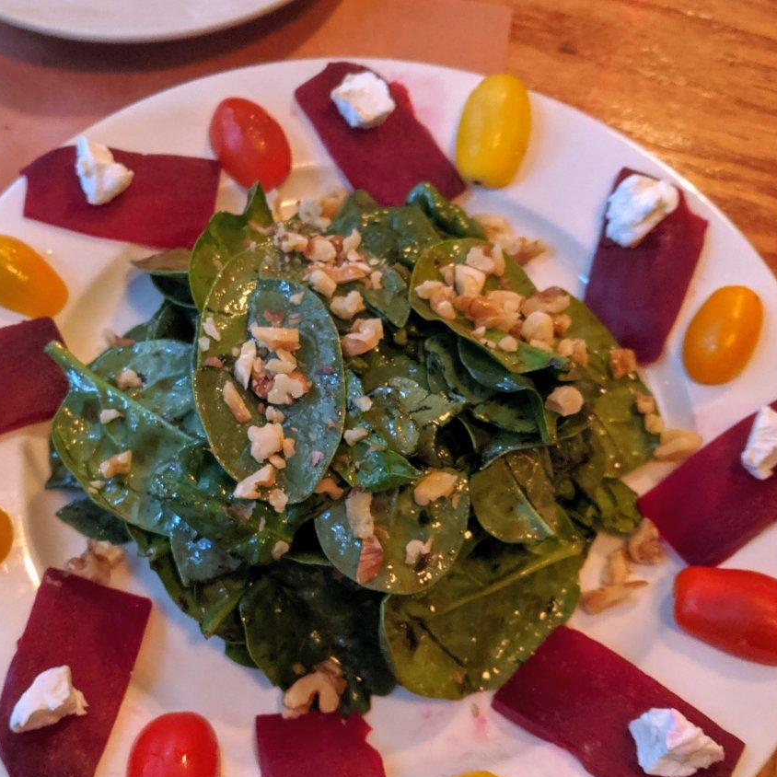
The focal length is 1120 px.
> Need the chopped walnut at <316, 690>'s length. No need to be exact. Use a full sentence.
The true length of the chopped walnut at <316, 690>, not its pixel size, is 2 cm.
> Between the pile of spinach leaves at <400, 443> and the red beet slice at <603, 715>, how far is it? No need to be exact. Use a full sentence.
The 3D distance between the red beet slice at <603, 715> and the pile of spinach leaves at <400, 443> comes to 9 cm.
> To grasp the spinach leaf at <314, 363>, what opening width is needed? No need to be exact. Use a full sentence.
A gripper closing on the spinach leaf at <314, 363> needs an opening of about 4 cm.
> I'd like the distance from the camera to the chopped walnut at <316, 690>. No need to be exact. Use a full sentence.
The chopped walnut at <316, 690> lies at roughly 30 cm from the camera.
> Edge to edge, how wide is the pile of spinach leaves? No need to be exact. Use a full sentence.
For the pile of spinach leaves, the width is 15 cm.
